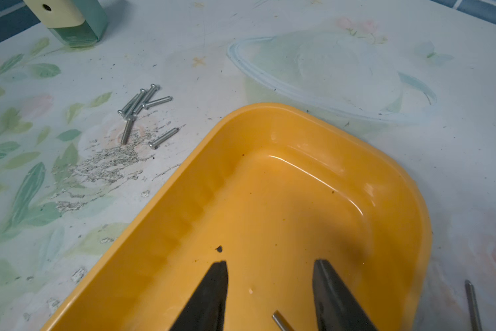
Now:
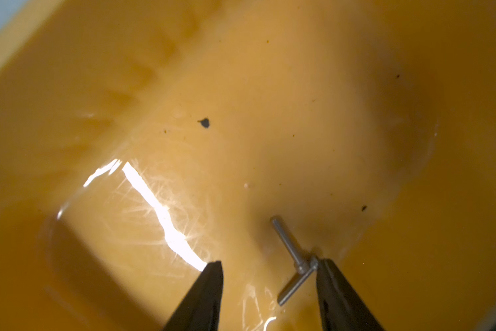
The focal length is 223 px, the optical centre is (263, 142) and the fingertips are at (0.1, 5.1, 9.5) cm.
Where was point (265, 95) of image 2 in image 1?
[254, 222]
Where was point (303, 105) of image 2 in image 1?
[278, 223]
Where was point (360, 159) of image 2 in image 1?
[328, 252]
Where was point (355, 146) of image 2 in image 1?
[321, 243]
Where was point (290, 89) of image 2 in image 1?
[268, 215]
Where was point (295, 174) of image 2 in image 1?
[283, 273]
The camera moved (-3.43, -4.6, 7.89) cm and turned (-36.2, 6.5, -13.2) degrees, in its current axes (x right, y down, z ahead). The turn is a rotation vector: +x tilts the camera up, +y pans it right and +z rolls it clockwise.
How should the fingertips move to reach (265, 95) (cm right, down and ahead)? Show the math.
Same point in image 1: (254, 222)
Lens distortion: small
Without the rotation = (254, 222) rotated by (36.2, -6.5, 13.2) degrees = (227, 70)
Shift in x = 227 - 265 = -38 px
Pixels from centre = 227 - 263 = -36 px
Depth = (focal length · move right - pixels from centre · move ahead) / shift = (223 · (-3.43) - (-36) · 7.89) / (-38) = (-764.89 - (-284.04)) / (-38) = -480.85 / (-38) = 12.7 cm
Right of the camera ≈ 0.1 cm
Down from the camera ≈ -2.5 cm
From the fingertips = (right, down, depth) - fingertips = (0.1, -2.5, 12.7) - (0.1, 5.1, 9.5) = (0.0, -7.6, 3.2) cm
Between the fingers? no
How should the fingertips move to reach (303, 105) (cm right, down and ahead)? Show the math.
Same point in image 1: (278, 223)
Lens distortion: small
Without the rotation = (278, 223) rotated by (36.2, -6.5, 13.2) degrees = (250, 76)
Shift in x = 250 - 303 = -53 px
Pixels from centre = 250 - 263 = -13 px
Depth = (focal length · move right - pixels from centre · move ahead) / shift = (223 · (-3.43) - (-13) · 7.89) / (-53) = (-764.89 - (-102.57)) / (-53) = -662.32 / (-53) = 12.5 cm
Right of the camera ≈ 2.2 cm
Down from the camera ≈ -1.9 cm
From the fingertips = (right, down, depth) - fingertips = (2.2, -1.9, 12.5) - (0.1, 5.1, 9.5) = (2.1, -7.0, 3.0) cm
Between the fingers? no
